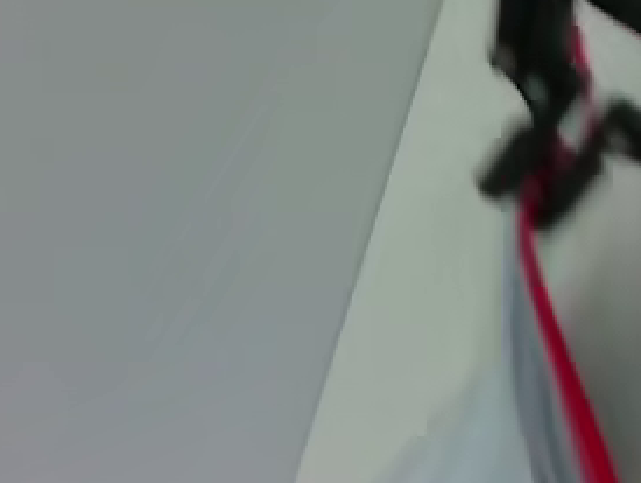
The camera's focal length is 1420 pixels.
How far back from the lens is the point at [322, 337]? Tell me briefly.
Answer:
It's roughly 60.1 cm from the lens.
distance from camera to the point at [152, 204]? Tell me briefly.
Answer:
The camera is 56.2 cm from the point at [152, 204].
Need depth of the point at [194, 285] from the camera. Tell me briefly.
Answer:
Depth: 56.2 cm.
What's the camera's distance to the point at [231, 82]? Tell me briefly.
Answer:
61.7 cm, roughly.
Find the depth of the point at [492, 220]. Tell me briefly.
Answer:
About 56.5 cm.
